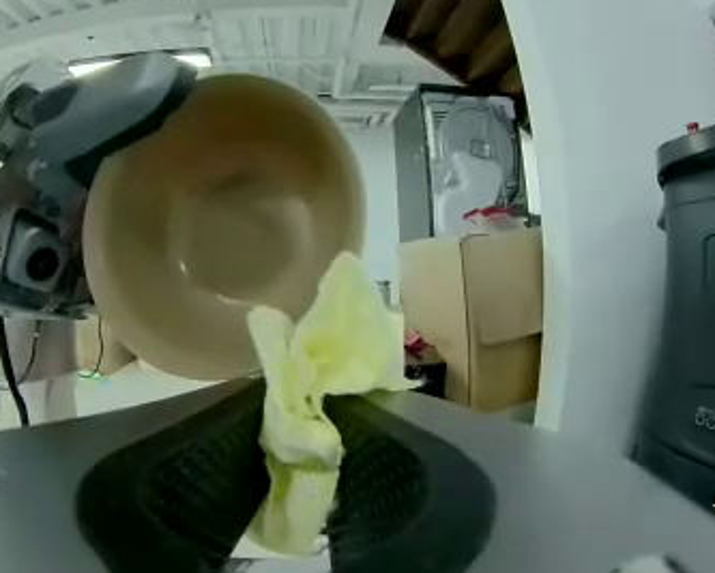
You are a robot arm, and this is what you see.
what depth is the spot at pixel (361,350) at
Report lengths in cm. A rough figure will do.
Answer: Around 11 cm.
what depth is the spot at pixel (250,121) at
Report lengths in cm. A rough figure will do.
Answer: Around 11 cm.
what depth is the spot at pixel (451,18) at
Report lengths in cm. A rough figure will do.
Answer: Around 169 cm.
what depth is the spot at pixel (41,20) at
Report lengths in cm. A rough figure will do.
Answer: Around 123 cm.
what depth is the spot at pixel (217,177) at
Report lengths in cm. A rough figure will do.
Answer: Around 13 cm.
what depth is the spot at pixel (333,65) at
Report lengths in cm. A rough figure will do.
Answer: Around 254 cm.
